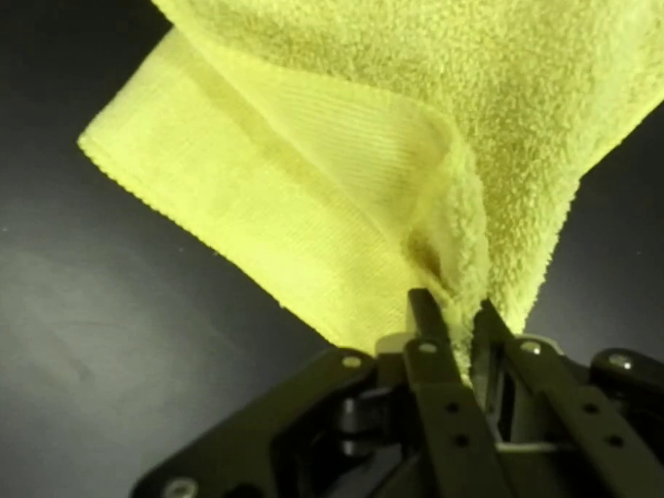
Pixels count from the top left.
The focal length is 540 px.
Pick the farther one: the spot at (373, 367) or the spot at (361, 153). spot at (361, 153)
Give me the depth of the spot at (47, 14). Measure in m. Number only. 0.158
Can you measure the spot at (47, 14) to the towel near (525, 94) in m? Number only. 0.138
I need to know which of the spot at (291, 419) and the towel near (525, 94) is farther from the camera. towel near (525, 94)
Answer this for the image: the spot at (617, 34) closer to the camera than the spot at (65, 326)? Yes.
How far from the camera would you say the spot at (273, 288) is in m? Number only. 0.178
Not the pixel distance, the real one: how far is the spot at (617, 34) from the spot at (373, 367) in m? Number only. 0.114
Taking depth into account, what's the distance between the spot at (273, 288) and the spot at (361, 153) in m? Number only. 0.054
